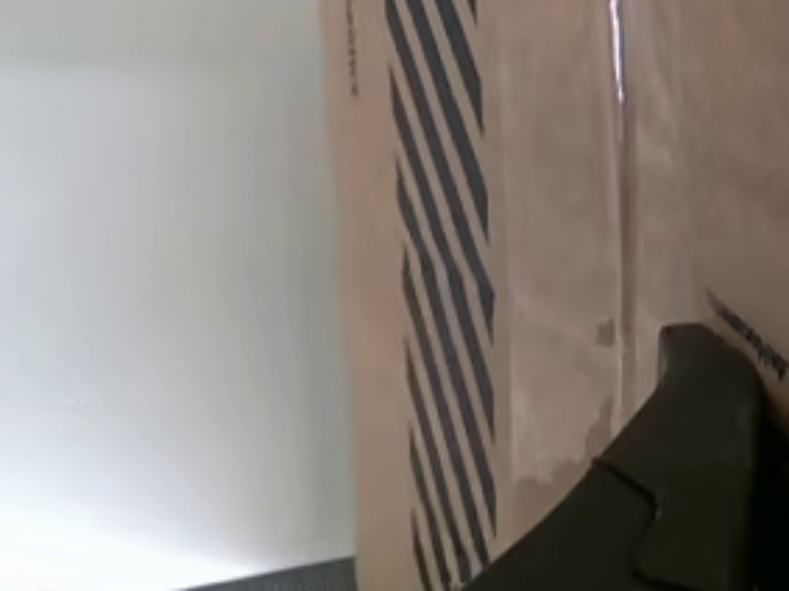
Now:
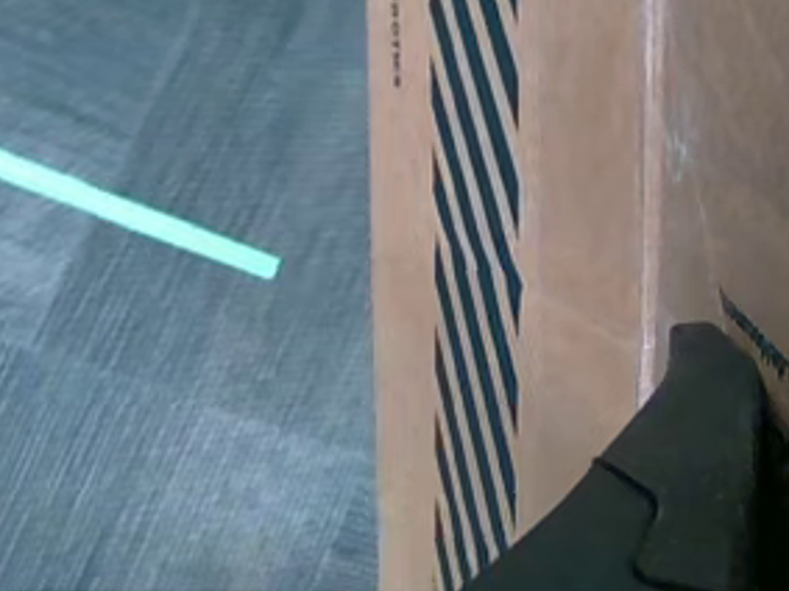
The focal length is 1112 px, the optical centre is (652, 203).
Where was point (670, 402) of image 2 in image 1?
on the gripper
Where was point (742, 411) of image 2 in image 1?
on the gripper
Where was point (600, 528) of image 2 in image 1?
on the gripper
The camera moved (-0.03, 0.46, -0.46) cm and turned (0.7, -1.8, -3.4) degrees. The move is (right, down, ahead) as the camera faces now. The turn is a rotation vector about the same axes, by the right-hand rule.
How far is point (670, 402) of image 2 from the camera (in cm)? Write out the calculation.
In image 1: it moves with the camera, so can't triangulate
Depth ≈ 8.5 cm
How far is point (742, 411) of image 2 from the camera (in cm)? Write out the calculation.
In image 1: it moves with the camera, so can't triangulate
Depth ≈ 8.3 cm
